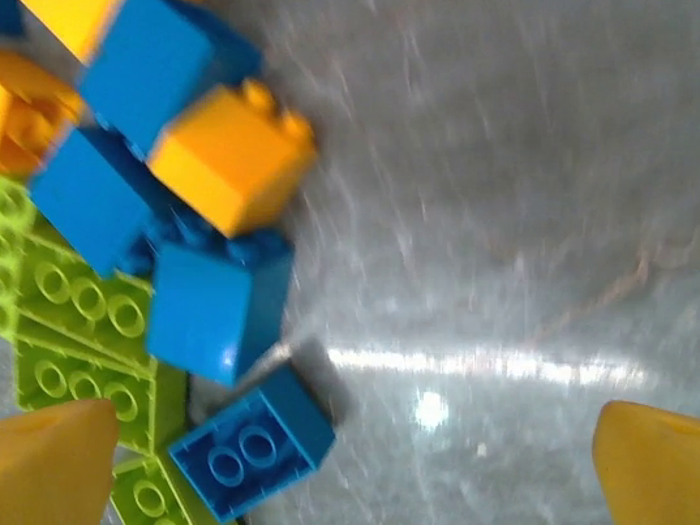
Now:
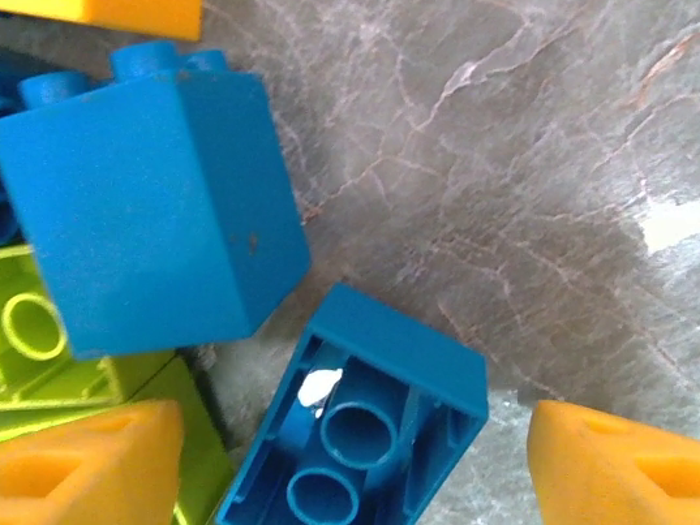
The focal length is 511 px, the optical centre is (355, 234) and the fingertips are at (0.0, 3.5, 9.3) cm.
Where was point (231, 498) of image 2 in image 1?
[182, 446]
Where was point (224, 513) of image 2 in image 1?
[175, 452]
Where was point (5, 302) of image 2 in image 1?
[118, 300]
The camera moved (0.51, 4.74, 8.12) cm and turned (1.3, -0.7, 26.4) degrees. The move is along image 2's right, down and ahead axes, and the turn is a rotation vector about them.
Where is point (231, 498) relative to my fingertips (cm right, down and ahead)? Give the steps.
Match in image 1: (182, 446)
Lens distortion: small
Corrected for the turn = (182, 446) rotated by (-1.3, 0.7, -26.4) degrees = (302, 513)
Disparity in x = 302 - 231 = 71 px
Pixels from centre = 302 - 355 = -53 px
Depth = (focal length * move right - pixels from centre * move ahead) / disparity = (511 * 0.51 - (-53) * 8.12) / 71 = (260.61 - (-430.36)) / 71 = 690.97 / 71 = 9.7 cm
Right of the camera = (x - centre x) * depth / focal length = (231 - 355) * 9.7 / 511 = -2.4 cm
Down from the camera = (y - centre y) * depth / focal length = (498 - 234) * 9.7 / 511 = 5.0 cm
From the fingertips = (right, down, depth) - fingertips = (-2.4, 5.0, 9.7) - (0.0, 3.5, 9.3) = (-2.4, 1.5, 0.4) cm
If I closed now, would that point be between the fingertips? maybe
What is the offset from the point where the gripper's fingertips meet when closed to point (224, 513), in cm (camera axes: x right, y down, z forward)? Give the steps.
Match in image 1: (175, 452)
Lens distortion: small
Corrected for the turn = (175, 452) rotated by (-1.3, 0.7, -26.4) degrees = (299, 521)
Disparity in x = 299 - 224 = 75 px
Pixels from centre = 299 - 355 = -56 px
Depth = (focal length * move right - pixels from centre * move ahead) / disparity = (511 * 0.51 - (-56) * 8.12) / 75 = (260.61 - (-454.72)) / 75 = 715.33 / 75 = 9.5 cm
Right of the camera = (x - centre x) * depth / focal length = (224 - 355) * 9.5 / 511 = -2.4 cm
Down from the camera = (y - centre y) * depth / focal length = (513 - 234) * 9.5 / 511 = 5.2 cm
From the fingertips = (right, down, depth) - fingertips = (-2.4, 5.2, 9.5) - (0.0, 3.5, 9.3) = (-2.4, 1.7, 0.2) cm
If I closed now, would that point be between the fingertips? maybe
